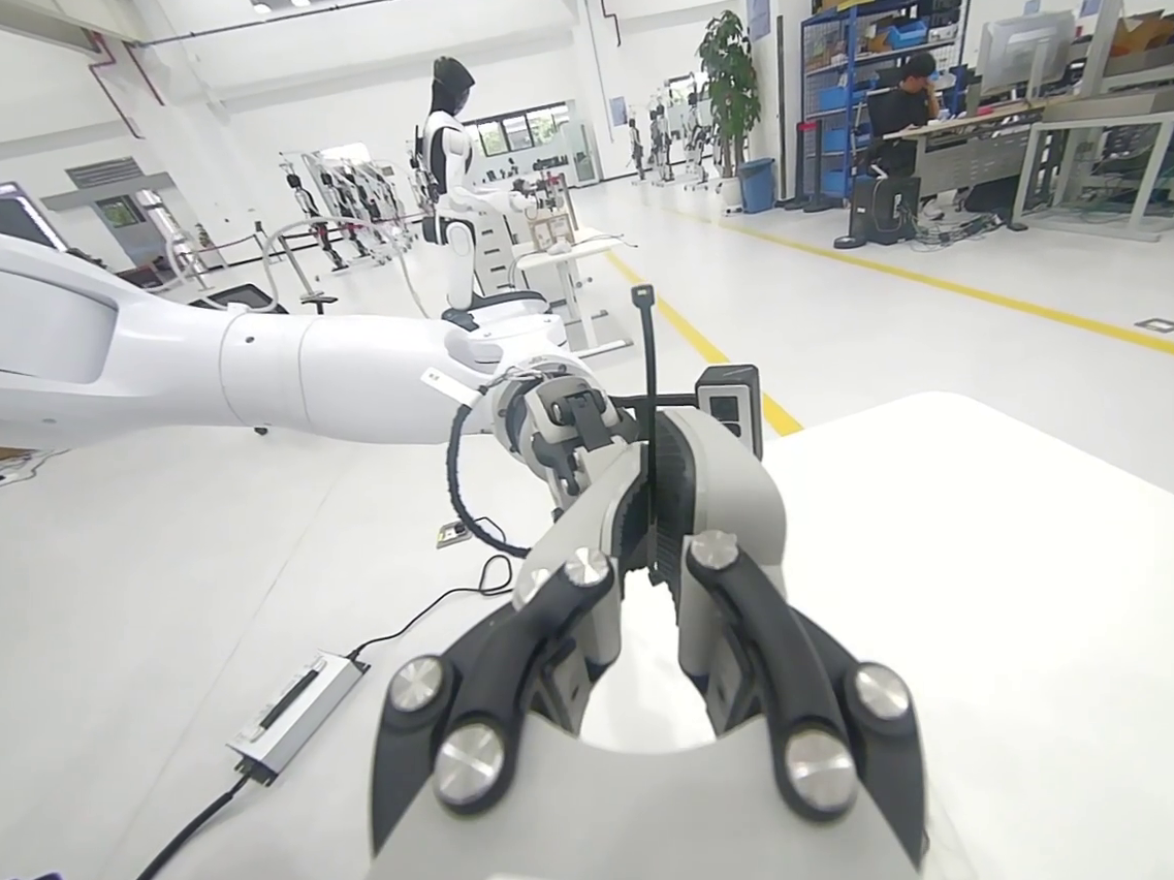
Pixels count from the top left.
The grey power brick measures 0.126 m across.
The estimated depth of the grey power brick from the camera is 1.077 m.
